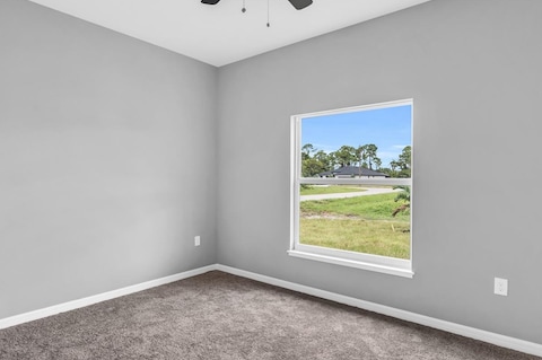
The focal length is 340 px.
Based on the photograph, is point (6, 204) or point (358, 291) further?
point (358, 291)

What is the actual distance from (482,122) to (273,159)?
6.44 ft

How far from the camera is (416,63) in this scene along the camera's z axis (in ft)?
9.31

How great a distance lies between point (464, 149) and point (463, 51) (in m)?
0.74

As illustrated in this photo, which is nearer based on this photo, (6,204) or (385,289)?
(6,204)

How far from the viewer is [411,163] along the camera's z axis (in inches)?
115

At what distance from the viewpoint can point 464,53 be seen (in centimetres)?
261

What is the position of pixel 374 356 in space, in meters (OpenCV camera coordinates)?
(0.68, 1.17, 2.28)

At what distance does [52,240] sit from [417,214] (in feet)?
10.1

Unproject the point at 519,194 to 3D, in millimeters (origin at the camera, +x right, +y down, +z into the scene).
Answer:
(1711, 101, 2409)

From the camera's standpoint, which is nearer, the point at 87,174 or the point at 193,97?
the point at 87,174

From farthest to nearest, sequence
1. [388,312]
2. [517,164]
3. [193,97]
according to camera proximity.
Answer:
[193,97]
[388,312]
[517,164]

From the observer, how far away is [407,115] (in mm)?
3048

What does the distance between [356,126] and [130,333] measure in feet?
8.74

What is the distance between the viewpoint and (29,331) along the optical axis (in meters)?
2.50

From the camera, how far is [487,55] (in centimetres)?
252

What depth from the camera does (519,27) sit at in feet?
7.90

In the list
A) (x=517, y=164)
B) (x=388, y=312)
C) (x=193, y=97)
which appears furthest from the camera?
(x=193, y=97)

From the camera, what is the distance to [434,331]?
105 inches

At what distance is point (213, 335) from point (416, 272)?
170 centimetres

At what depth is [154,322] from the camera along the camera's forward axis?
2.73 metres

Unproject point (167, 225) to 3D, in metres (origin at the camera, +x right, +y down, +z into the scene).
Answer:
(-1.16, 0.50, 3.73)

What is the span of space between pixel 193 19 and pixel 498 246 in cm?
306
